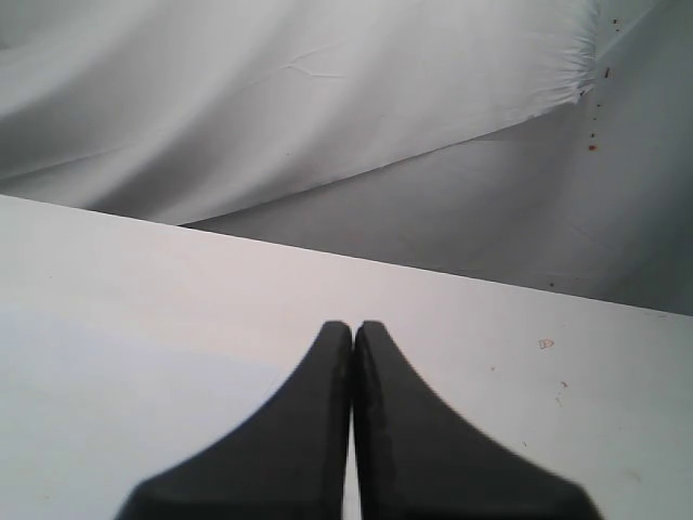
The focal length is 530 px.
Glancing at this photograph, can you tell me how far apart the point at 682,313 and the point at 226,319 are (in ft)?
2.483

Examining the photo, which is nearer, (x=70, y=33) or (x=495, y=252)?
(x=495, y=252)

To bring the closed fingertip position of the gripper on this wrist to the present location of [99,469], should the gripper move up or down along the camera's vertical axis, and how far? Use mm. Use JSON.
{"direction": "down", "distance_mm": 125}

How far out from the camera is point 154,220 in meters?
1.160

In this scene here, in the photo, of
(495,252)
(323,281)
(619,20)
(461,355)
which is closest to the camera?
(461,355)

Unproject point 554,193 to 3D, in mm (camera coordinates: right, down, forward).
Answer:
(345, -76, 883)

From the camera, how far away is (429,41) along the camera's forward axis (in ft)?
2.781

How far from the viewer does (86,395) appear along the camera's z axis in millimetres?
443

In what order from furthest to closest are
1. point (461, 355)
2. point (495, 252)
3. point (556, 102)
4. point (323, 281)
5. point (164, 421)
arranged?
1. point (495, 252)
2. point (556, 102)
3. point (323, 281)
4. point (461, 355)
5. point (164, 421)

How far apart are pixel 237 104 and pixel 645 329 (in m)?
0.747

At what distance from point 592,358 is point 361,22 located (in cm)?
61.8

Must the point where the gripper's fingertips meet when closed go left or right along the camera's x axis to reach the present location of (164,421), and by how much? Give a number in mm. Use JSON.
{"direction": "left", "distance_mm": 143}

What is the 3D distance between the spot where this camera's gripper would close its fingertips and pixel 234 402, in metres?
0.354

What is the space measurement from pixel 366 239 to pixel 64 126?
2.196 ft

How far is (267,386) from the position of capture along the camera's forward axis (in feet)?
1.533

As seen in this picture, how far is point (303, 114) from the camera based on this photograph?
3.124 feet

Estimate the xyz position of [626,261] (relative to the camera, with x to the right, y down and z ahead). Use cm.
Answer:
(46.3, 3.6, 88.8)

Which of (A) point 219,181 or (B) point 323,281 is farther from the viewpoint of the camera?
(A) point 219,181

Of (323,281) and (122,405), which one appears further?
(323,281)

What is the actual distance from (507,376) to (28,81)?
1.091m

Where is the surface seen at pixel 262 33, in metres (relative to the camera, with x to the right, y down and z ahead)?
(-0.141, -0.351, 0.913)

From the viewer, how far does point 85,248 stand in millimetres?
720

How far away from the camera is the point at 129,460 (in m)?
0.382

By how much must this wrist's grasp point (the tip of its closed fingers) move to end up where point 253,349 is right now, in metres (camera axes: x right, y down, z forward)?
(-0.091, 0.073, 0.400)

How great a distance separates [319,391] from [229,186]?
1016mm

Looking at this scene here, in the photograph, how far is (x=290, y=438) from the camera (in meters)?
0.070

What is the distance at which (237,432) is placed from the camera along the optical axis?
0.072 metres
